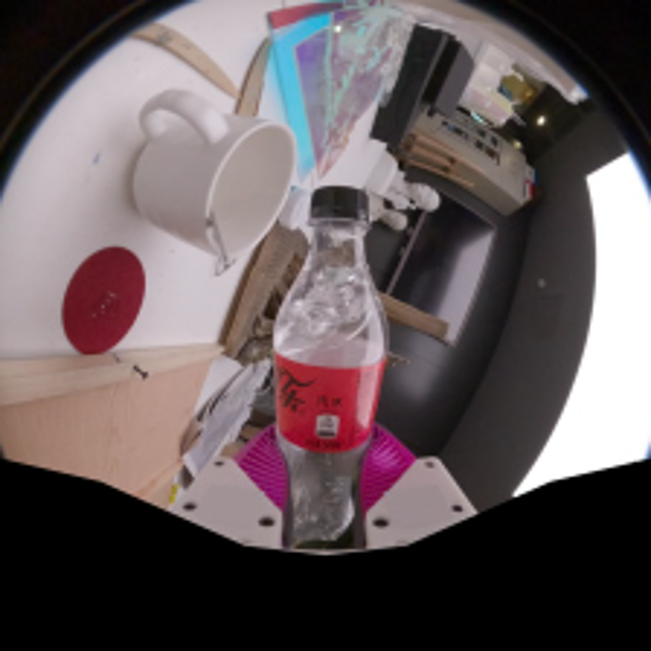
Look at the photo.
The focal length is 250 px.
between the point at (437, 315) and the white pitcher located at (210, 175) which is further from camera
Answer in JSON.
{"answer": "point at (437, 315)"}
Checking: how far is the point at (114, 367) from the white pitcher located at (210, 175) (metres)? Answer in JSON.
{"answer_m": 0.17}
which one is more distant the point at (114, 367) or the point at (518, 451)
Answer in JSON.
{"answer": "point at (518, 451)"}
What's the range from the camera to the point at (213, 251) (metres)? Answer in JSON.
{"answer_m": 0.13}
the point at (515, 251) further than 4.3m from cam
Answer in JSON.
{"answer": false}
